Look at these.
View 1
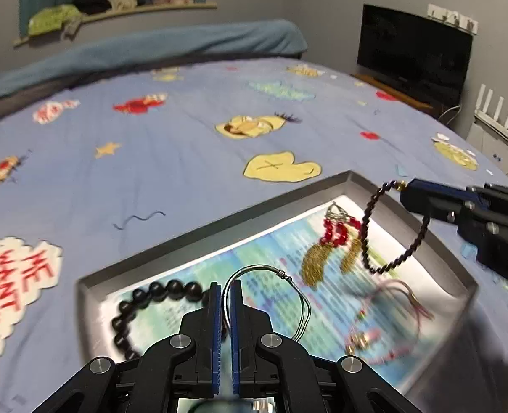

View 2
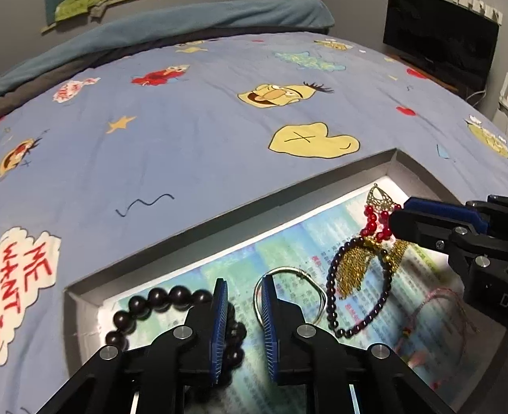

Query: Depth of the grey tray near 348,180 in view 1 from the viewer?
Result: 282 mm.
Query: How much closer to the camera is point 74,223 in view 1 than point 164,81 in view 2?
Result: 181 mm.
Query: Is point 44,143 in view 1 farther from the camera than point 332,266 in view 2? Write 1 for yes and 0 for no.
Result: 1
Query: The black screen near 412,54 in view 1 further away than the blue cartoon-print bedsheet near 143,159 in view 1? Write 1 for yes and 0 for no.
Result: 1
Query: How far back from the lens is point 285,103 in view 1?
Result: 533 mm.
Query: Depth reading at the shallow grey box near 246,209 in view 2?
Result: 157 mm.
